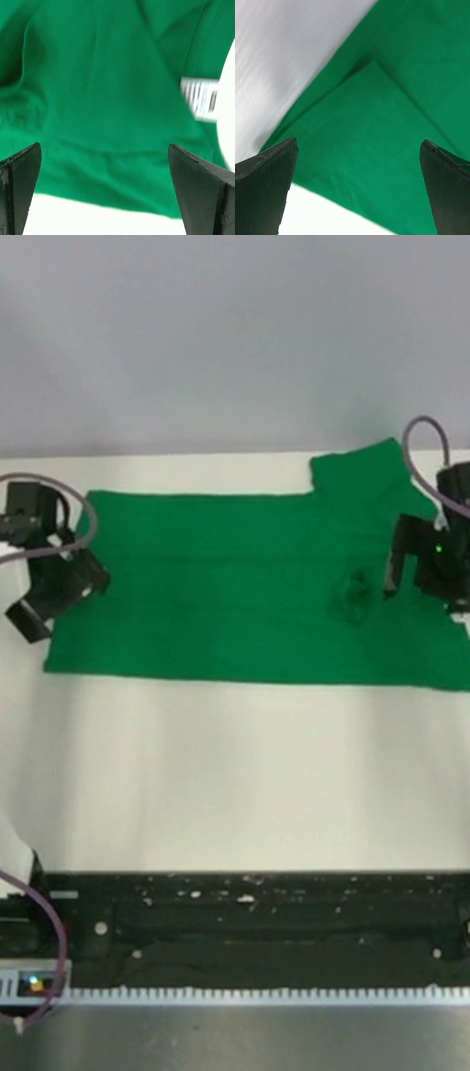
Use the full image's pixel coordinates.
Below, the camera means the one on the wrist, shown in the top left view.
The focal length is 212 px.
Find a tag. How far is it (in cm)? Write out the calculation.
Position in the image: (199, 98)
Edges: (197, 119), (200, 78)
Apparent size = √((200 − 197)² + (119 − 78)²) = 41 px
Physical size ≈ 3.4 cm
Distance = focal length × physical size ÷ apparent size = 212 × 3.4 ÷ 41 = 17.6 cm
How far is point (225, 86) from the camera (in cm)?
16.1
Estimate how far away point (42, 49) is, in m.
0.181
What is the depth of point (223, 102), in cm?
16.6
